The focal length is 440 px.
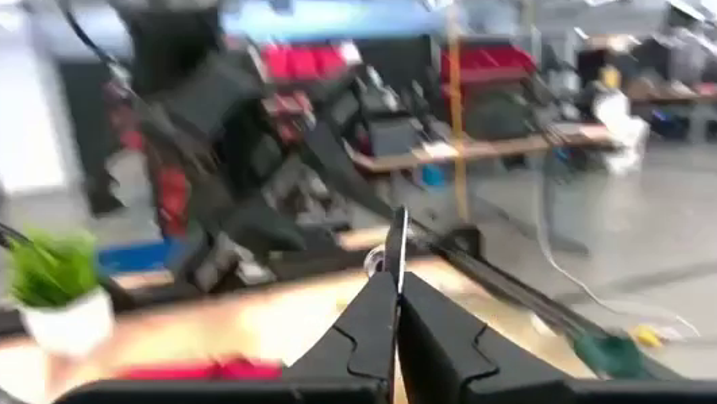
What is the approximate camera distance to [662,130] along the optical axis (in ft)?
15.24

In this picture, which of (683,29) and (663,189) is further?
(683,29)

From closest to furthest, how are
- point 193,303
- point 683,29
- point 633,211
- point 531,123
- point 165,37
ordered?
point 165,37 → point 193,303 → point 531,123 → point 633,211 → point 683,29

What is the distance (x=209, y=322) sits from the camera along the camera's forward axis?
0.59m

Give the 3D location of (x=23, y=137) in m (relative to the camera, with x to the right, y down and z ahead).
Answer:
(-3.125, -0.604, 3.984)

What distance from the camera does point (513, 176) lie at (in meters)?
4.07

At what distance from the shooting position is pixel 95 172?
404.1cm

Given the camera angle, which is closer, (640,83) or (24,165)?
(24,165)

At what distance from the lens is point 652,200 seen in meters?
3.75

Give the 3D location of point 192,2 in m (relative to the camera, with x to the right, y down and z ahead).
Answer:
(-0.106, -0.127, 0.277)

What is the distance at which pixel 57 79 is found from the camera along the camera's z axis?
3.88 meters

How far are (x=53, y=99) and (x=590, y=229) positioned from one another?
469.9 cm

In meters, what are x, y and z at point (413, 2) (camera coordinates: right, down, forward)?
(0.552, -2.009, 4.453)

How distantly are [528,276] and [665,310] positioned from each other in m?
0.67

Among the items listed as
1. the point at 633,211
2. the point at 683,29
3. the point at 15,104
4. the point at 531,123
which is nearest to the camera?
the point at 531,123

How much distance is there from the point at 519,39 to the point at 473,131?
2.54 m

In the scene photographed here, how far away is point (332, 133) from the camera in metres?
0.30

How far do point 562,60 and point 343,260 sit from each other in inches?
181.77

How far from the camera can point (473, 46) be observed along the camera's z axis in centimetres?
453.5

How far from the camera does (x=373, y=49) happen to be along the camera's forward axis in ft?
14.92

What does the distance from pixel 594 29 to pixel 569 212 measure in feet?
7.14

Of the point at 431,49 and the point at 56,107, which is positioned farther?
the point at 431,49

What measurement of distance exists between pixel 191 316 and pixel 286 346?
0.18 meters
